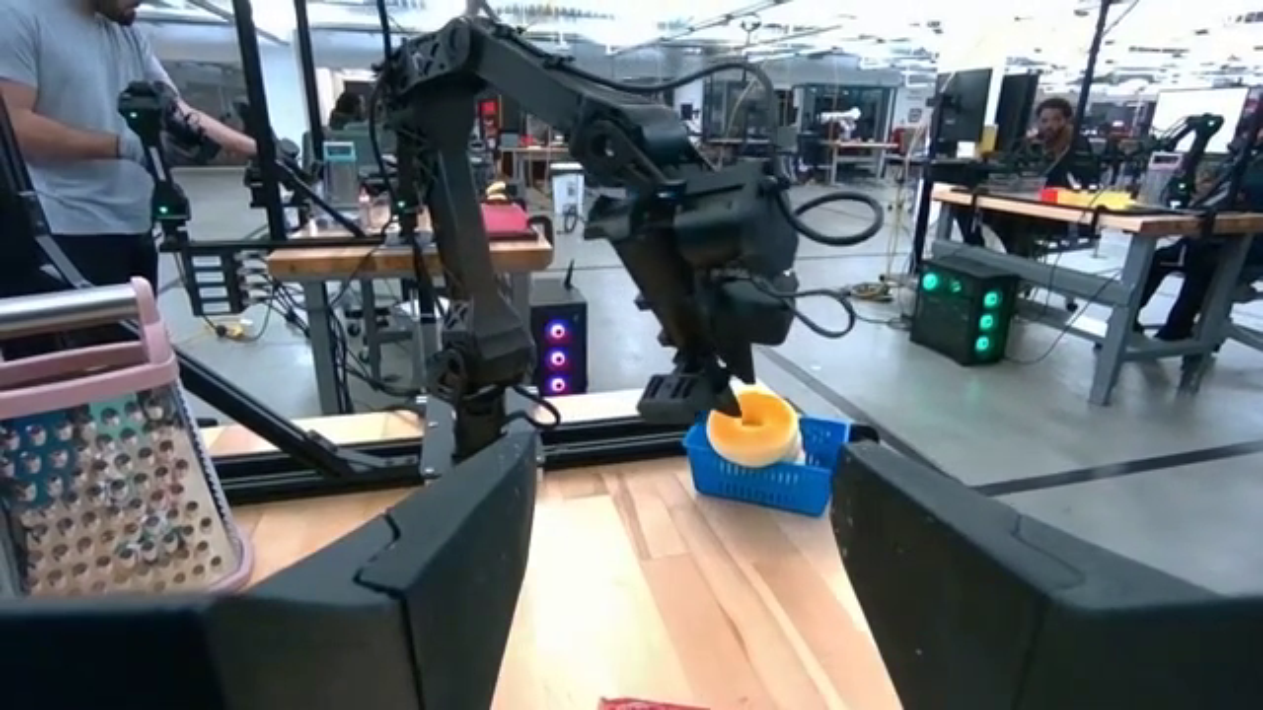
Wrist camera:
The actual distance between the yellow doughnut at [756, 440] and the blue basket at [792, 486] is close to 5 cm.
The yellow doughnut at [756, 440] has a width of 9 cm.
